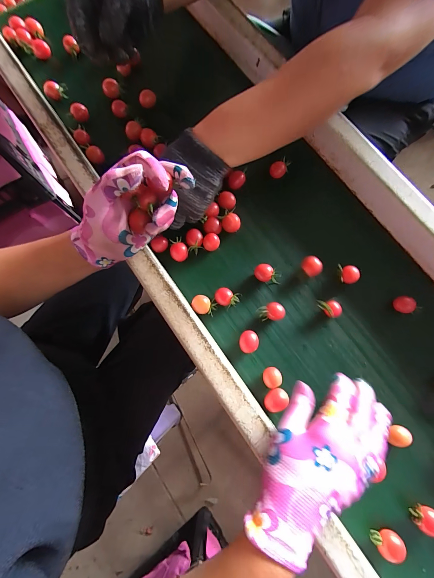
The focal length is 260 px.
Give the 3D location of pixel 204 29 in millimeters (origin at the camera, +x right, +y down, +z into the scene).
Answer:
(-20, -471, 494)

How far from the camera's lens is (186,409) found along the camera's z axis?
81.7cm

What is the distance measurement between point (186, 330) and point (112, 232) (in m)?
0.136

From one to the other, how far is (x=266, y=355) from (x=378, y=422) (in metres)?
0.146

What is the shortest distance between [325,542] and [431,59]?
769 millimetres

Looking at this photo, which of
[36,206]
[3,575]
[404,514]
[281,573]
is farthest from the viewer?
[36,206]

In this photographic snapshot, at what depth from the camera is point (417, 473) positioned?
305mm

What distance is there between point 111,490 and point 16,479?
1.059 feet

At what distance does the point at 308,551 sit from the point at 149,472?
2.359 ft

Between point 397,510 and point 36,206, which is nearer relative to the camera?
point 397,510

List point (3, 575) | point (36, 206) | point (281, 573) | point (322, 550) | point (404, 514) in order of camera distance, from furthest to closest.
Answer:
point (36, 206) > point (404, 514) > point (322, 550) > point (281, 573) > point (3, 575)

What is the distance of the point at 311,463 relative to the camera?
22.2 cm

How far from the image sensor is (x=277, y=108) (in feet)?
1.020

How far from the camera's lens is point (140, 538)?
29.34 inches

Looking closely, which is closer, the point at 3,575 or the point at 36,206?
the point at 3,575

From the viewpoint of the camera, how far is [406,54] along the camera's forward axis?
12.63 inches

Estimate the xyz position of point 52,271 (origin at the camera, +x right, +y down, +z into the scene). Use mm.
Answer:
(-198, -20, 328)

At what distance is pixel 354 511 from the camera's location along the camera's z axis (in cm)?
29.3

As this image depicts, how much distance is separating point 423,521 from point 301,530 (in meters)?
0.194

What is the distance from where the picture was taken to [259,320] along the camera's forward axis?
0.365 metres

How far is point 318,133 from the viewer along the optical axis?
0.397 m

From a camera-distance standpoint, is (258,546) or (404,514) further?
(404,514)

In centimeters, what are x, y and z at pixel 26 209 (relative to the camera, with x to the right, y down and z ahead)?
(-53.0, -21.8, 76.4)
